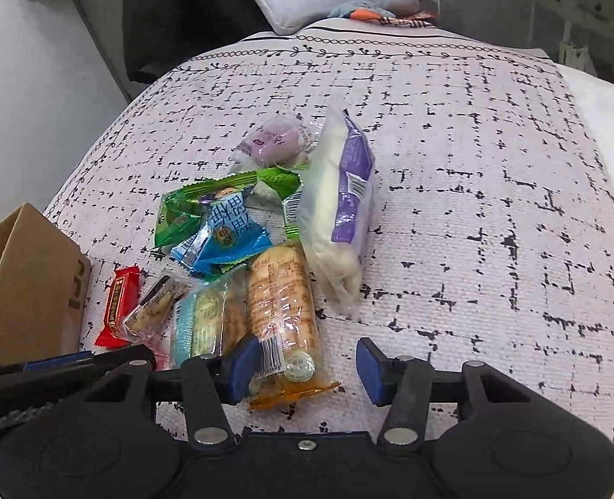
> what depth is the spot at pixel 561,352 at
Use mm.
127 mm.
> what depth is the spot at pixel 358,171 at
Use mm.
179 mm.
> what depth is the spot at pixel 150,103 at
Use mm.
417 mm.
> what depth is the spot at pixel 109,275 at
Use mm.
246 mm.
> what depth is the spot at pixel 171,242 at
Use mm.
238 mm.
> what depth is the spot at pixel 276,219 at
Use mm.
229 mm.
